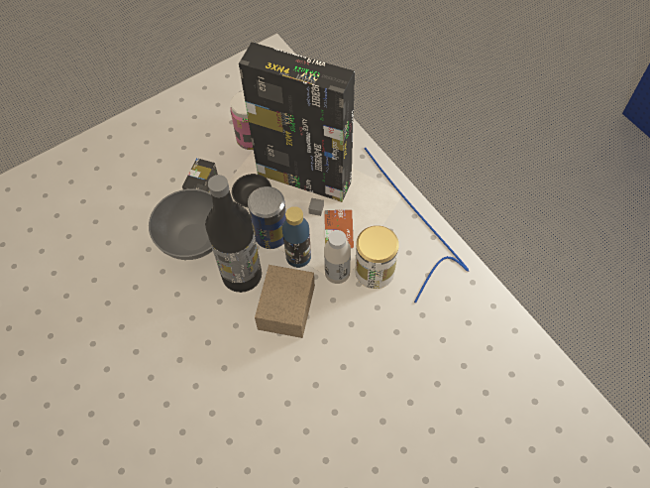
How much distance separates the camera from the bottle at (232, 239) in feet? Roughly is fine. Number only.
4
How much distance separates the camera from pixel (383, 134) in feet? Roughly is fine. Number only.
8
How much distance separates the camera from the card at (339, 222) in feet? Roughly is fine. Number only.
4
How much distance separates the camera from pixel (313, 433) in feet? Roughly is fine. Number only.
4
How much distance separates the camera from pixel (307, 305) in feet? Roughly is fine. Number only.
4
